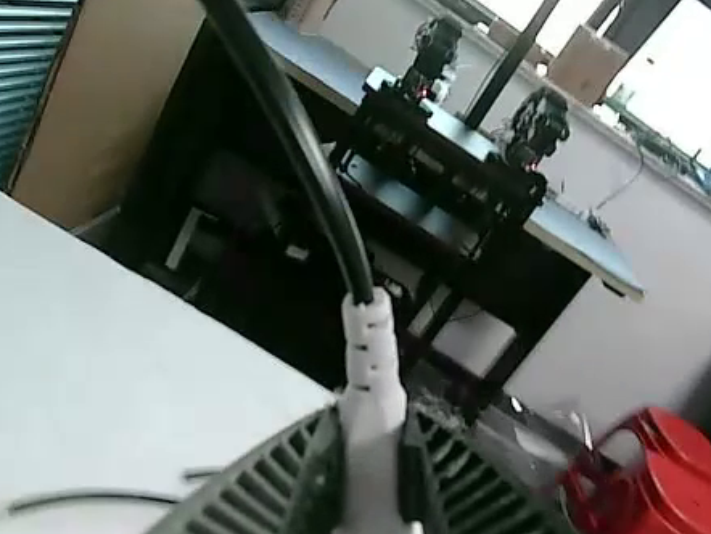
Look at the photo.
Prompt: i need the depth for the white two-prong plug seen at <369, 425>
No need to be exact. Reply in plain English.
Response: From the viewpoint of this photo, the white two-prong plug seen at <369, 425> is 12 cm away.

Prompt: how far away is the surface at <216, 237> from the camera in this shot
No need to be exact. Reply in plain English.
Response: The distance between the lens and the surface at <216, 237> is 181 cm.

Prompt: Say how far the surface at <332, 322> is from the white two-prong plug seen at <369, 425>. No need to be exact. Reply in plain English.
Response: The white two-prong plug seen at <369, 425> lies at a distance from the surface at <332, 322> of about 152 cm.

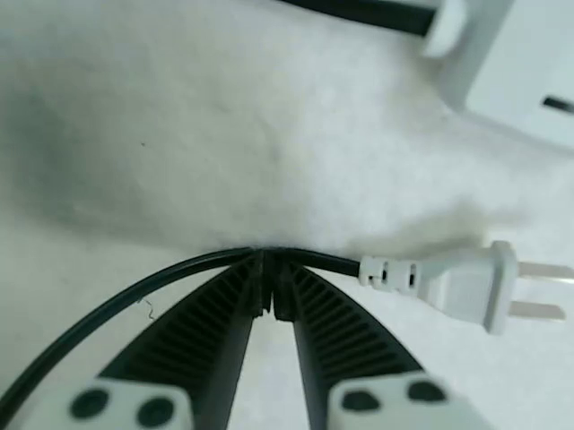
Prompt: i need the depth for the white outlet seen at <520, 63>
No need to be exact. Reply in plain English.
Response: From the viewpoint of this photo, the white outlet seen at <520, 63> is 10 cm away.

Prompt: how far away is the surface at <283, 164> from the camera in this shot
No need to be exact. Reply in plain English.
Response: The distance between the lens and the surface at <283, 164> is 13 cm.

Prompt: Say how far the surface at <355, 237> is from the white outlet seen at <520, 63>. No need to be exact. Reply in plain English.
Response: The white outlet seen at <520, 63> lies at a distance from the surface at <355, 237> of about 7 cm.

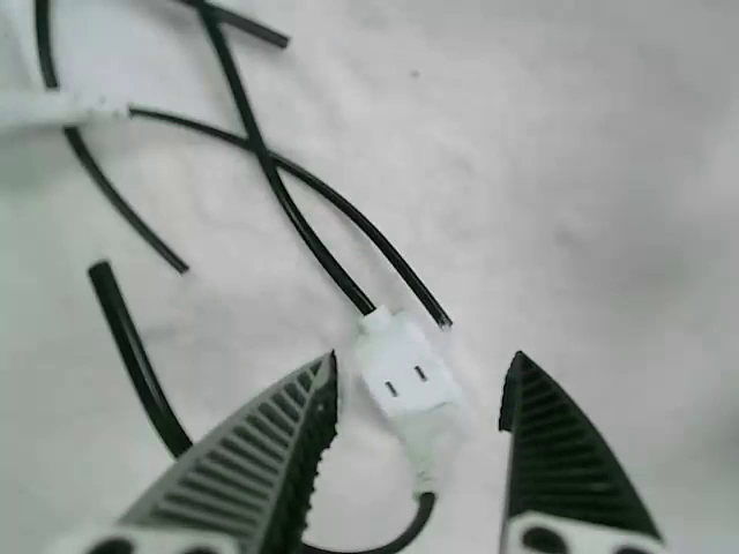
Prompt: i need the depth for the surface at <581, 169>
No need to be exact. Reply in plain English.
Response: From the viewpoint of this photo, the surface at <581, 169> is 18 cm away.

Prompt: how far away is the surface at <522, 332> from the camera in this shot
No need to be exact. Reply in plain English.
Response: The distance between the lens and the surface at <522, 332> is 20 cm.

Prompt: Say how far the white outlet socket seen at <403, 388> is from the surface at <42, 298>. No need to be exact. Reply in plain English.
Response: The surface at <42, 298> lies at a distance from the white outlet socket seen at <403, 388> of about 15 cm.

